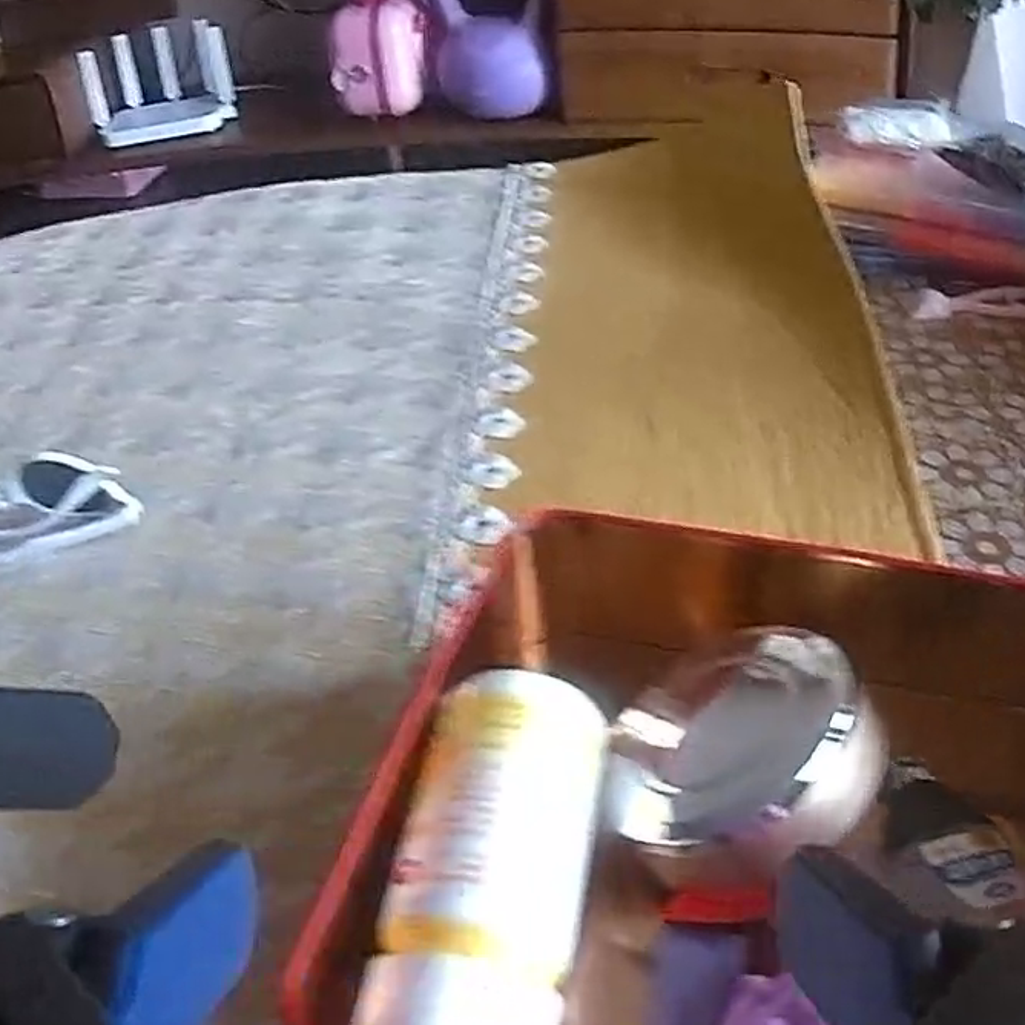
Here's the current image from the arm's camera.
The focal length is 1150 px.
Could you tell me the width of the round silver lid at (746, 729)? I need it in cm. 7.2 cm
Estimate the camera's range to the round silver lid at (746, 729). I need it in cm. 29.0 cm
